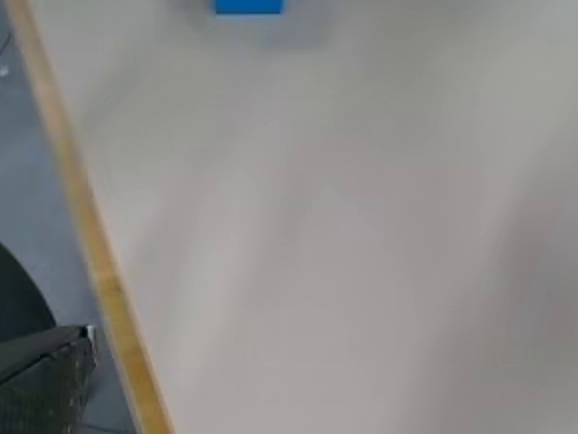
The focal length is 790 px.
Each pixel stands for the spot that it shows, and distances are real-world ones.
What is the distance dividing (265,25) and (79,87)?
0.173ft

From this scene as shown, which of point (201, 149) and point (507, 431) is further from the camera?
point (201, 149)

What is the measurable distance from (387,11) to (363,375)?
110 millimetres

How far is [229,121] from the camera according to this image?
0.20 metres

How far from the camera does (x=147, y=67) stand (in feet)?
0.70

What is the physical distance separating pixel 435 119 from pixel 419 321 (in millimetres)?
58

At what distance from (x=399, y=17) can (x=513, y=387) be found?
112mm

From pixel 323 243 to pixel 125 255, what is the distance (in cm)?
4.5

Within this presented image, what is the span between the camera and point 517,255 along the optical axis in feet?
0.60

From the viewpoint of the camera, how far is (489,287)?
6.98 inches

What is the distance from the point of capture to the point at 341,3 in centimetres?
22.7

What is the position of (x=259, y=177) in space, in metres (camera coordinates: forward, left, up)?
(0.195, 0.007, 0.009)

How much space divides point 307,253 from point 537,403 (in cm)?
6.1

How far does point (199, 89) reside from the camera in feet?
0.69

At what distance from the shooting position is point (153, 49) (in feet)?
0.71

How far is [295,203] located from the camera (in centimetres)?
19.0

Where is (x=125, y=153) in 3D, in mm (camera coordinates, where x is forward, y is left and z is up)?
(197, 40, 15)

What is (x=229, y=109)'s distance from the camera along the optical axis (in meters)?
0.21

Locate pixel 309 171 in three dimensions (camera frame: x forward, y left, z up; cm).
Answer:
(19.6, -0.5, 1.1)

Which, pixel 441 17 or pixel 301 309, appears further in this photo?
pixel 441 17

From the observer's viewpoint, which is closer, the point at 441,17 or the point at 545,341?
the point at 545,341
